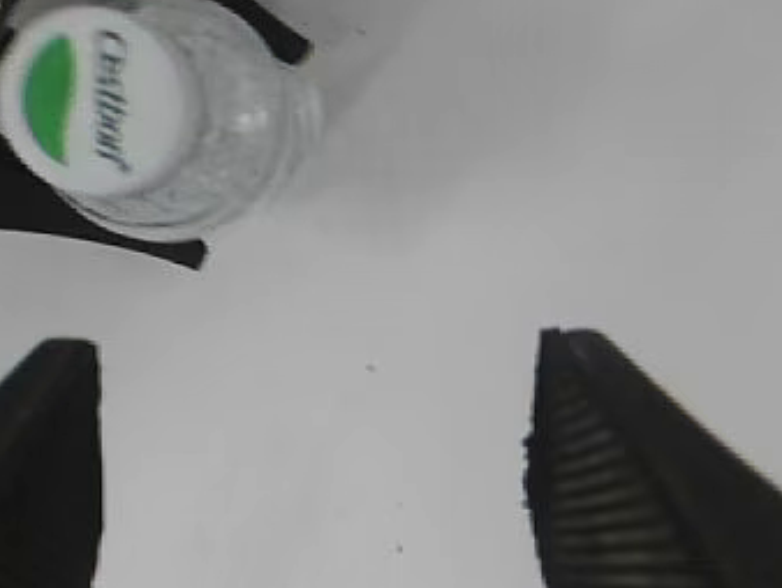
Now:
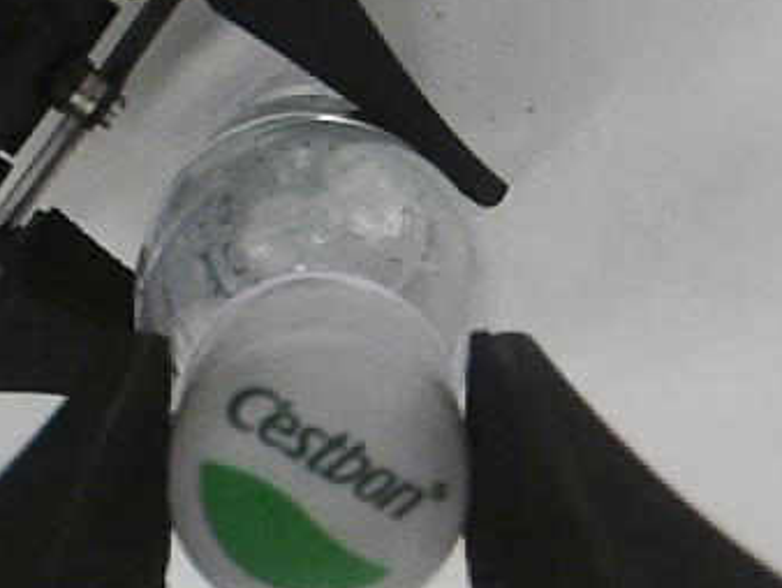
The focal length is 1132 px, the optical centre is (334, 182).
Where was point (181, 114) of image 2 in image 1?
hidden
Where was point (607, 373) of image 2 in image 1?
[463, 223]
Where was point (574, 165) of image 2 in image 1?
[404, 60]
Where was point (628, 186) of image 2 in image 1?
[449, 70]
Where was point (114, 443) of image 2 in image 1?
on the gripper
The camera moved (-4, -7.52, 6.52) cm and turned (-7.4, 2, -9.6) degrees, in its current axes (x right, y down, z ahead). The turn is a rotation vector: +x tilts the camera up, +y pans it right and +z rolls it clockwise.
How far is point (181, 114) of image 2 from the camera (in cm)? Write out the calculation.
Same point in image 1: hidden, so can't triangulate
Depth by eye ≈ 28.0 cm
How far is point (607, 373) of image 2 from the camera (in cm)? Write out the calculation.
Same point in image 1: (463, 223)
Lens distortion: small
With the camera's turn undone = (463, 223) rotated by (7.4, -2, 9.6) degrees = (427, 95)
Parallax in y = 95 - 373 = -278 px
Pixels from centre = 95 - 182 = -87 px
Depth = (focal length · move down - pixels from centre · move ahead) / parallax = (1132 · (-7.52) - (-87) · 6.52) / (-278) = (-8512.64 - (-567.24)) / (-278) = -7945.4 / (-278) = 28.6 cm
